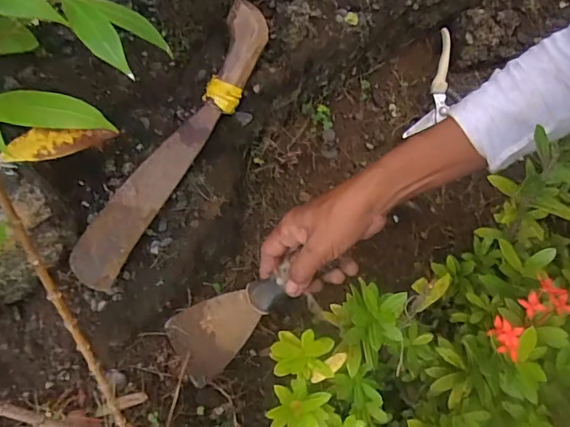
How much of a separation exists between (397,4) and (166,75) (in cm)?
27.1

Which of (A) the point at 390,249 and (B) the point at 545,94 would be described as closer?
(B) the point at 545,94

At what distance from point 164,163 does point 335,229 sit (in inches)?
8.02

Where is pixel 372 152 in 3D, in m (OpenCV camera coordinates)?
(0.115, -0.080, 0.620)

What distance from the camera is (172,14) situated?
48.7 centimetres

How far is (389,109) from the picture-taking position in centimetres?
63.3

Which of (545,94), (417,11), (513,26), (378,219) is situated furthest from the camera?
(513,26)

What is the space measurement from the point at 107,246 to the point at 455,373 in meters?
0.36

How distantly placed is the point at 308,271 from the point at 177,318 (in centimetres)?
15.2

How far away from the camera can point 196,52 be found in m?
0.54

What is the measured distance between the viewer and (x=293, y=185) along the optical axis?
61.1 centimetres

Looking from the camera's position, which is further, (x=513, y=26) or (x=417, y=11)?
(x=513, y=26)

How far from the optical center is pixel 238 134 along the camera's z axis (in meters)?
0.54

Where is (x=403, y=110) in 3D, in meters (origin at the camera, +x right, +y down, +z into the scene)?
(0.160, -0.140, 0.635)

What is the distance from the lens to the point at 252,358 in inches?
20.18

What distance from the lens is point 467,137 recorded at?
1.249 feet

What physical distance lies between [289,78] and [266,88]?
0.03 m

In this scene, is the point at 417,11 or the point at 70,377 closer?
the point at 70,377

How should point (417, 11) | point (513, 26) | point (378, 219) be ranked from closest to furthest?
point (378, 219) < point (417, 11) < point (513, 26)

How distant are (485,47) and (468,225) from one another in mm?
259

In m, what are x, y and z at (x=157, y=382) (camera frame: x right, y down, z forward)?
(-0.129, 0.172, 0.514)

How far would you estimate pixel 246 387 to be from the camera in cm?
49.9

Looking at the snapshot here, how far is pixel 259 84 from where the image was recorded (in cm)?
51.1
